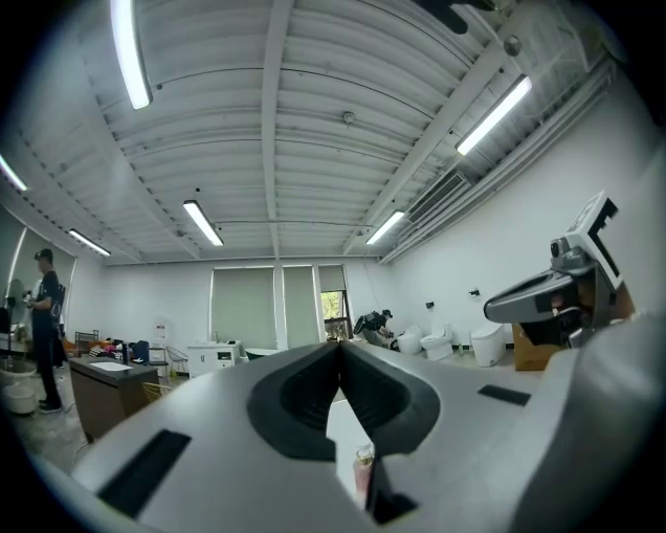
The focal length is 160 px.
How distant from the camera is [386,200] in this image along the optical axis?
2.22 m

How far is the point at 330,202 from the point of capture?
96.02 inches

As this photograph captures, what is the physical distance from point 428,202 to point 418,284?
2.02 meters

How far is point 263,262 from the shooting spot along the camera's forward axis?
3.74 m

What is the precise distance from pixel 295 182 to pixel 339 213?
102.5 cm

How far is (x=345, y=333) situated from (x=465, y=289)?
2907 mm

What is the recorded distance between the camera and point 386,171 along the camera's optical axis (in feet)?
6.29

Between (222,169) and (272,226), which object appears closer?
(222,169)

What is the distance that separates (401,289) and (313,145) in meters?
3.98

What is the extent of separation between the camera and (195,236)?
2.52 m

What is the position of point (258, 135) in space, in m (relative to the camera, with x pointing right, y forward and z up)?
(-0.765, 1.239, 1.328)

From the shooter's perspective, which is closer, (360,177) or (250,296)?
(360,177)

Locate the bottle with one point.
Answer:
[362, 476]

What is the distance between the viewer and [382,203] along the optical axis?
7.550ft

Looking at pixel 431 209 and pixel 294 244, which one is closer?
pixel 431 209

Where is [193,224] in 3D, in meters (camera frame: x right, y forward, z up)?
(-2.471, 2.213, 0.734)

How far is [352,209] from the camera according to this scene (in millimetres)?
2693

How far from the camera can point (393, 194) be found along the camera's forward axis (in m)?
2.09
